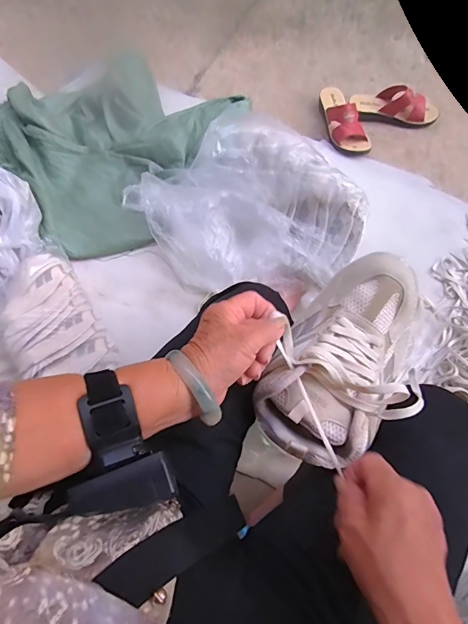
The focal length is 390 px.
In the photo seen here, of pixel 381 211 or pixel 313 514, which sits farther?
pixel 381 211

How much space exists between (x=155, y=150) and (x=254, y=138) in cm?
26.6

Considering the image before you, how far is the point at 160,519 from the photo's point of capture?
0.293 metres

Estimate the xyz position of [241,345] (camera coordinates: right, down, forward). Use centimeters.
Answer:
(0.6, 2.6, 30.7)

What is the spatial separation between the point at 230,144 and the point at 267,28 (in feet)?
2.303

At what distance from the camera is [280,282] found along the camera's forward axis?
0.838 meters

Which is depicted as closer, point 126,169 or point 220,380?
point 220,380

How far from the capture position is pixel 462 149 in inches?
40.39

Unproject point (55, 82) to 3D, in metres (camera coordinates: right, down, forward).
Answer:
(-0.606, -0.777, 1.337)

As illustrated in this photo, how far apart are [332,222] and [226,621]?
2.308 feet

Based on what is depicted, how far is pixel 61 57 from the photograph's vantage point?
1.315 m

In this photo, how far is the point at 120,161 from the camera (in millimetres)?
1018

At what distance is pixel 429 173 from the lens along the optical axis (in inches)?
39.73

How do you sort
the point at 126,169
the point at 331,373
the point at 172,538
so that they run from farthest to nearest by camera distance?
1. the point at 126,169
2. the point at 331,373
3. the point at 172,538

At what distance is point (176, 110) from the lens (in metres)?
1.105

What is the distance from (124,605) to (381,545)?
152mm

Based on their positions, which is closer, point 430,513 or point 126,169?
point 430,513

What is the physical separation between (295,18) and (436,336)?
1.131 meters

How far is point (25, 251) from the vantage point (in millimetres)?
842

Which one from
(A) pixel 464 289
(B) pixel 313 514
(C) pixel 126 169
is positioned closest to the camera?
(B) pixel 313 514

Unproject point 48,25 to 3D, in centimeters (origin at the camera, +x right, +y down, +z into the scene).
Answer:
(-62.5, -96.7, 133.4)

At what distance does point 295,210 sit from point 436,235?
35.7cm

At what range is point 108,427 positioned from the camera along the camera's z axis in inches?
10.46
